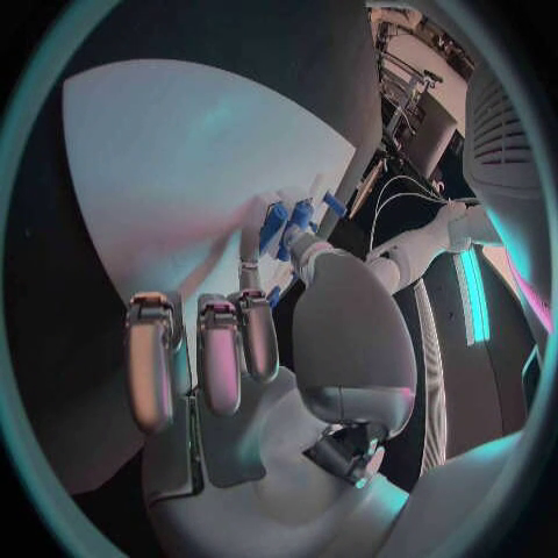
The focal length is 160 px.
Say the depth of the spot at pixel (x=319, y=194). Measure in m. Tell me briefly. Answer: The spot at pixel (x=319, y=194) has a depth from the camera of 0.230 meters.
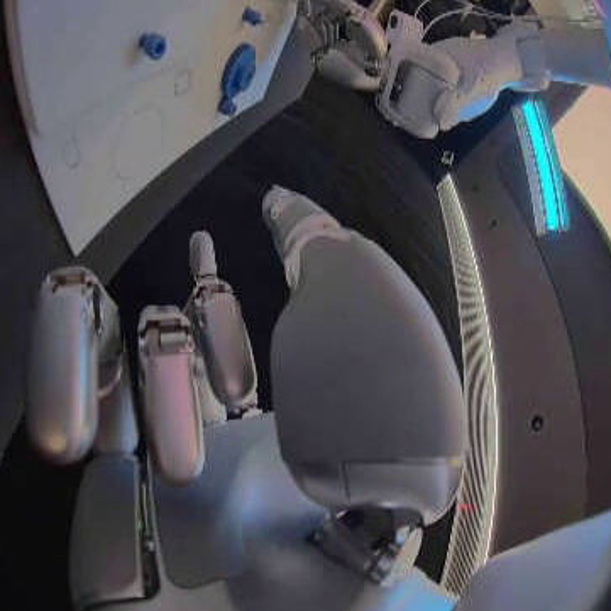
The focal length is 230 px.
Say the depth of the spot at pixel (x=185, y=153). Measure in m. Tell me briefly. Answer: The spot at pixel (x=185, y=153) has a depth from the camera of 0.234 meters.
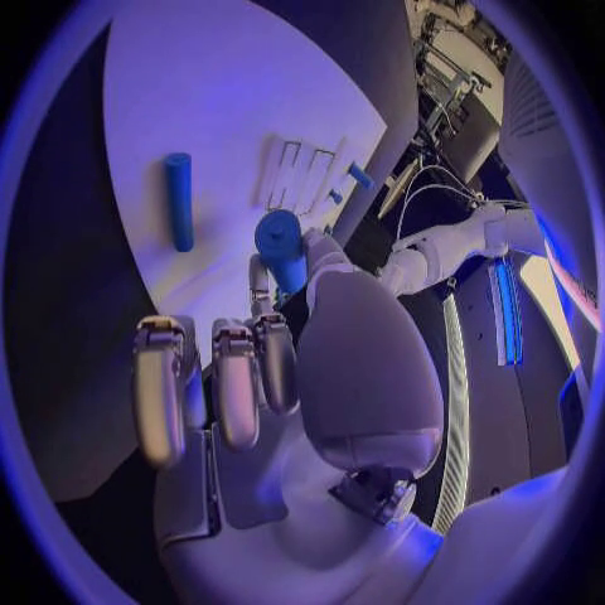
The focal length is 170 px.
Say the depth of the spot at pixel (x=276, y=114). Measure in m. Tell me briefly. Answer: The spot at pixel (x=276, y=114) has a depth from the camera of 0.093 meters.
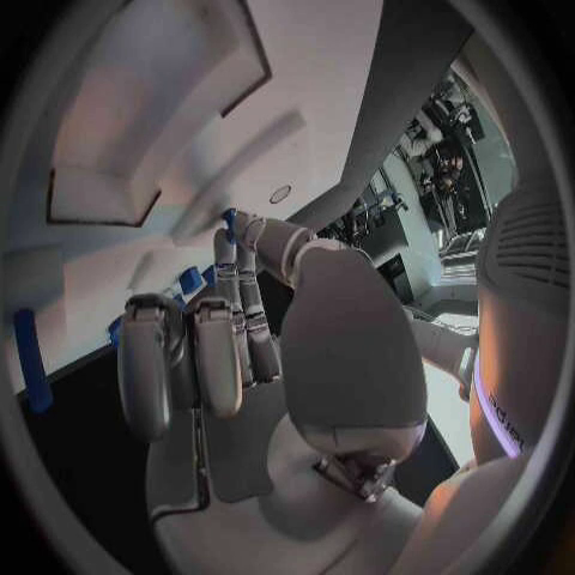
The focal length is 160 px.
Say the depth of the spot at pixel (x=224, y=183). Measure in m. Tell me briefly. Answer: The spot at pixel (x=224, y=183) has a depth from the camera of 0.086 meters.
